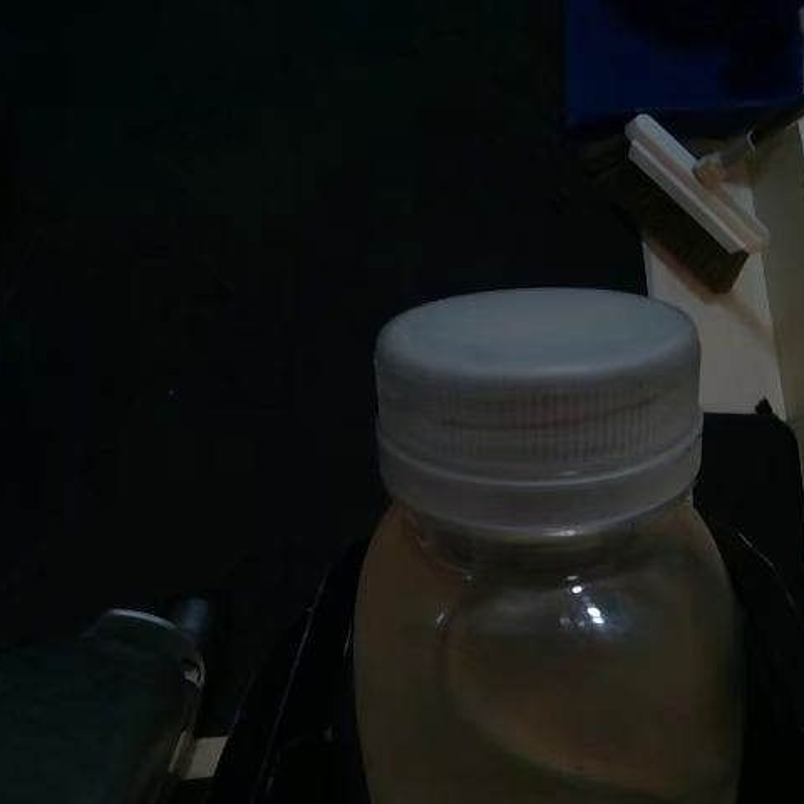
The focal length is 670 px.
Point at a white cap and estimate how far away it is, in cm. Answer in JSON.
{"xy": [540, 411], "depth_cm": 6.1}
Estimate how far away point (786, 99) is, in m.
0.428
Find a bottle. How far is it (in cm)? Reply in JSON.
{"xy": [548, 654], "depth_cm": 6.4}
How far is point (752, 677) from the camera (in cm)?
7.0
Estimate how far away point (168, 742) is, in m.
0.242
